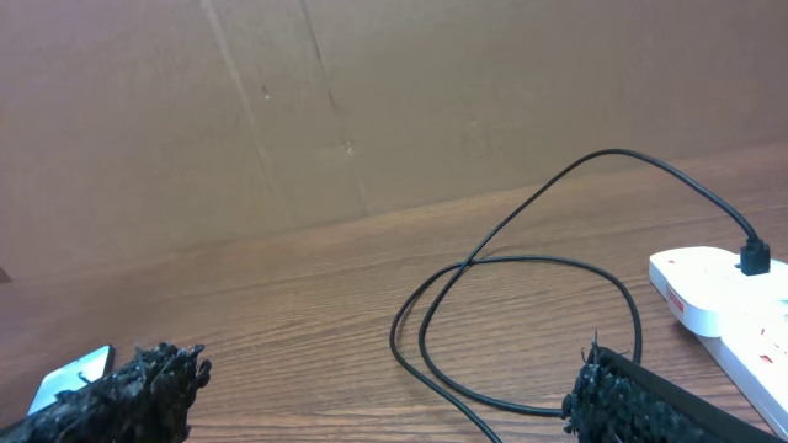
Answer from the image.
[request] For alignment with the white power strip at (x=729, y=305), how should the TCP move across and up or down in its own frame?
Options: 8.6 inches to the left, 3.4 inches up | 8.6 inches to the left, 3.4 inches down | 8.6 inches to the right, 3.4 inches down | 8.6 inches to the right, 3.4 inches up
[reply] 8.6 inches to the right, 3.4 inches down
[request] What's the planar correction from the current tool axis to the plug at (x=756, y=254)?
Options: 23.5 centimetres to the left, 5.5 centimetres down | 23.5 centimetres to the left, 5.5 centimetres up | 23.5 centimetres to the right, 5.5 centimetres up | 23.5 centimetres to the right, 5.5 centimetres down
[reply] 23.5 centimetres to the right, 5.5 centimetres down
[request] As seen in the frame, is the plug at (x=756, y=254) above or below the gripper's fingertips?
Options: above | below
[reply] above
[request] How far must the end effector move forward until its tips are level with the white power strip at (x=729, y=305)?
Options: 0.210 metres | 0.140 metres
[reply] 0.140 metres
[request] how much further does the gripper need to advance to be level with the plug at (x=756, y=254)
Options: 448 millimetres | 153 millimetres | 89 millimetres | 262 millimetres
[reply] 153 millimetres
